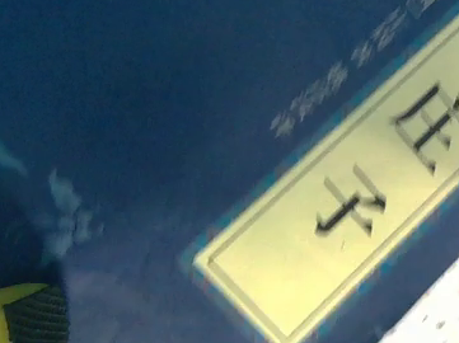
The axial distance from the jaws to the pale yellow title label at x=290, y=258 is 1.9 cm.
